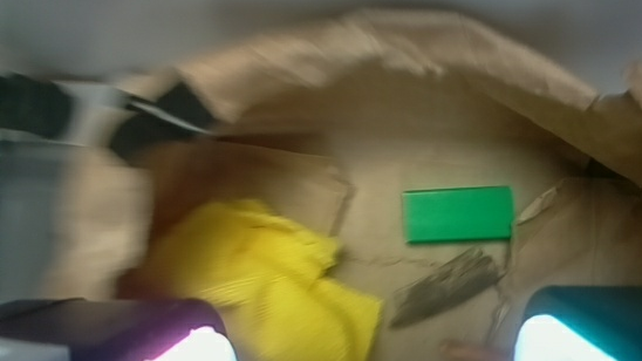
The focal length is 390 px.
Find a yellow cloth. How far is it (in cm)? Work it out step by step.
Position in the image: (275, 283)
Edges: (183, 222), (370, 349)
Apparent size = √((370 - 183)² + (349 - 222)²) = 226 px
True size ≈ 11.9 cm
Depth = focal length · true size / apparent size = 390 · 11.9 / 226 = 20.5 cm
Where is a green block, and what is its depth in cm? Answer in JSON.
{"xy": [456, 215], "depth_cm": 21.8}
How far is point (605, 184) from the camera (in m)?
0.21
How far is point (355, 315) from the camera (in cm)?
20.7
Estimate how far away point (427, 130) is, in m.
0.22
